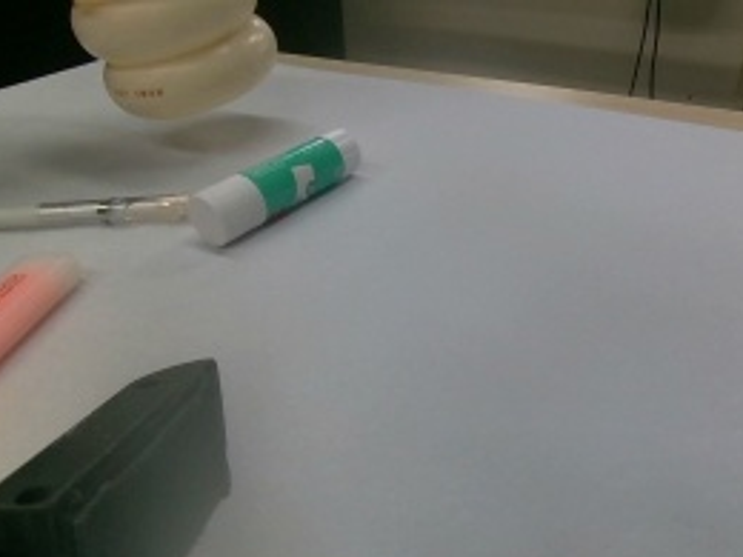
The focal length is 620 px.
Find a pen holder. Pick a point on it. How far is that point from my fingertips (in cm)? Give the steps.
Where the fingertips would meet: pixel (499, 378), depth ≈ 11.2 cm
Pen holder: pixel (184, 49), depth ≈ 33.1 cm
Forward = object depth - fingertip depth = 33.1 - 11.2 = 21.9 cm
Right of the fingertips ≈ -15.1 cm
Down from the fingertips ≈ -16.3 cm
Distance = sqrt(forward^2 + right^2 + down^2) = sqrt(21.9^2 + (-15.1)^2 + (-16.3)^2) = 31.2 cm
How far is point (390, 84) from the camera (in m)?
0.463
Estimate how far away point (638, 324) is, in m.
0.229
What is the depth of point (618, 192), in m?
0.313
